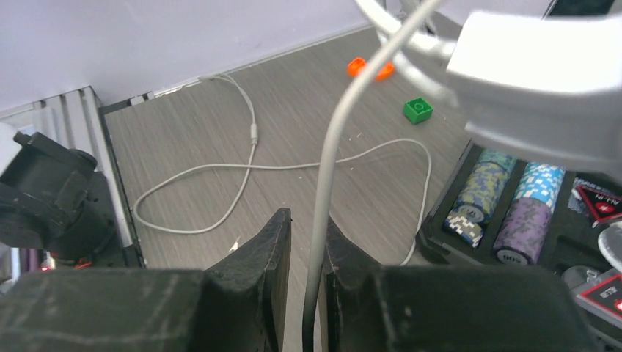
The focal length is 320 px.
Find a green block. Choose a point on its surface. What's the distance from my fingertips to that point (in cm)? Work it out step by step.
Where the fingertips would meet: at (300, 218), depth ≈ 14.9 cm
Green block: at (417, 109), depth ≈ 48.7 cm
Forward = object depth - fingertip depth = 48.7 - 14.9 = 33.8 cm
Right of the fingertips ≈ 17.3 cm
Down from the fingertips ≈ -12.6 cm
Straight-line distance = √(forward² + right² + down²) = √(33.8² + 17.3² + (-12.6)²) = 40.0 cm
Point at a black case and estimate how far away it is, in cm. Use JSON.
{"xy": [571, 242], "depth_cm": 32.7}
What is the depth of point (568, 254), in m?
0.326
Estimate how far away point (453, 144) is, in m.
0.471
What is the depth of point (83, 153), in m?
0.312
